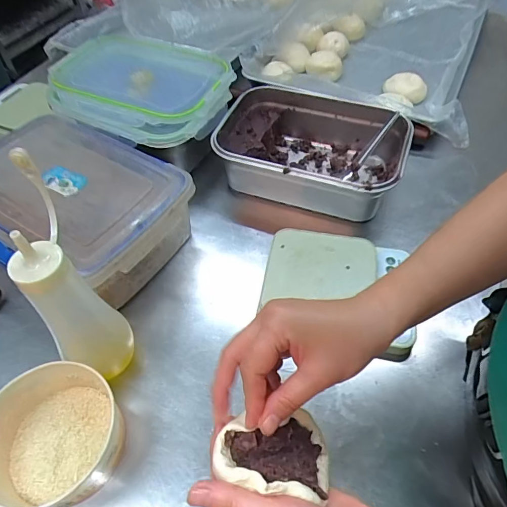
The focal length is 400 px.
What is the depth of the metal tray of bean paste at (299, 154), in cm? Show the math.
Edge pixels: (216, 127), (403, 174)
True size ≈ 31.1 cm
Size in pixels = √((403 - 216)² + (174 - 127)²) = 193 px
Depth = focal length · true size / size in pixels = 400 · 31.1 / 193 = 64.5 cm
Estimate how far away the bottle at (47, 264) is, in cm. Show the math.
Edge pixels: (9, 154), (131, 362)
True size ≈ 24.3 cm
Size in pixels = √((131 - 9)² + (362 - 154)²) = 241 px
Depth = focal length · true size / size in pixels = 400 · 24.3 / 241 = 40.3 cm
